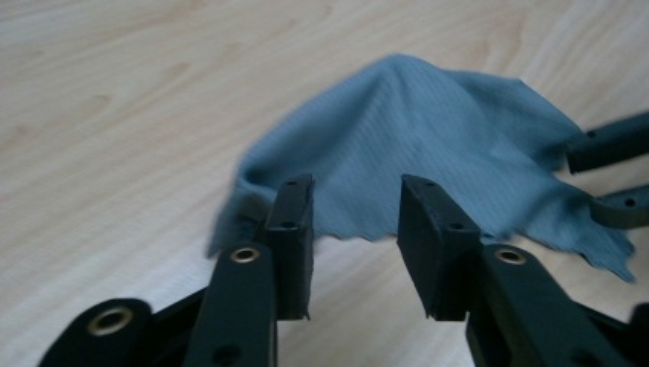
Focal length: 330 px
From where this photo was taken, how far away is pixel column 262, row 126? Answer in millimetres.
185
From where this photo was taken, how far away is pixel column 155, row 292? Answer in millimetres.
133
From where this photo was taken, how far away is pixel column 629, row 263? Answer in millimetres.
150
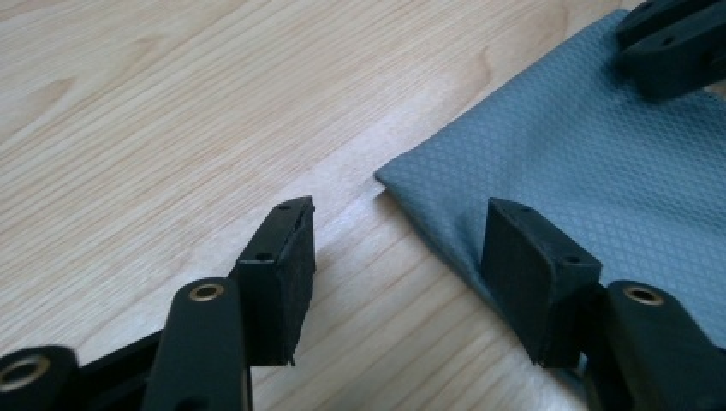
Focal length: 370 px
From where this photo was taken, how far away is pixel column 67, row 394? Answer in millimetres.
51
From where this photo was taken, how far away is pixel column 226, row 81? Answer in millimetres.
144
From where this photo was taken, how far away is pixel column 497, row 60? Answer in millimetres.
147
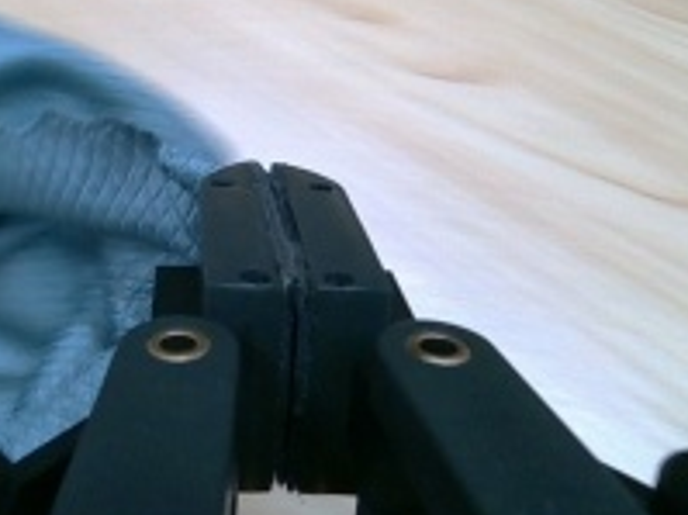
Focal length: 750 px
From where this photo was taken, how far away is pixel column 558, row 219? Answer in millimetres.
193
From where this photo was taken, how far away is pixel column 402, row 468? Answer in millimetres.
71
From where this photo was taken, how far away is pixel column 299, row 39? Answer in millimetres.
212
